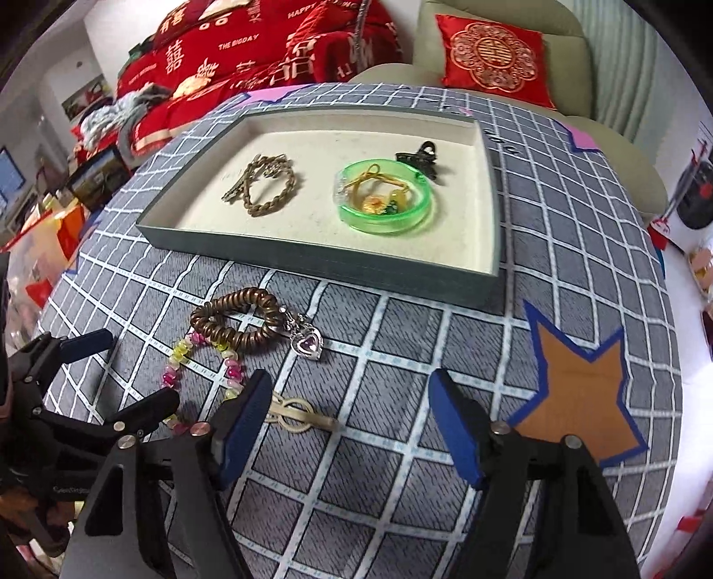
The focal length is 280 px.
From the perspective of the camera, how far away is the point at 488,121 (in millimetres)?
277

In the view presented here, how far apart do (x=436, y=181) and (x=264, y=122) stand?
237 millimetres

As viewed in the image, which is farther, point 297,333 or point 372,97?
point 372,97

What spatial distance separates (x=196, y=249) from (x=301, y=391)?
14.1cm

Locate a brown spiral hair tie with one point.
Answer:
(235, 297)

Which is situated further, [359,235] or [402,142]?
[402,142]

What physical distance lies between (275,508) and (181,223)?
252 mm

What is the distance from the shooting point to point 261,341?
157 millimetres

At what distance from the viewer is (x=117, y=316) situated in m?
0.184

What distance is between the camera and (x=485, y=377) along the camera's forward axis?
13.3 centimetres

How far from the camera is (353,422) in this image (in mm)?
131

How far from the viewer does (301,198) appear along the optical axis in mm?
213

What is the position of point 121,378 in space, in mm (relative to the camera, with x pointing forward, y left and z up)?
(154, 179, -58)

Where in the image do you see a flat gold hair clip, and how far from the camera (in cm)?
(303, 416), 13.2 cm

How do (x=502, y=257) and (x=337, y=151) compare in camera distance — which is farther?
(x=337, y=151)

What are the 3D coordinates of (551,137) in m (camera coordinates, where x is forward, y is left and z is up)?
(0.264, -0.298, 0.246)

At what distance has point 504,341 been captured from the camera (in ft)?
0.460

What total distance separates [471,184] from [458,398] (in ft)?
0.636

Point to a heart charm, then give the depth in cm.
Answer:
(308, 343), 15.2 cm

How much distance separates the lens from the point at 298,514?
10.9cm
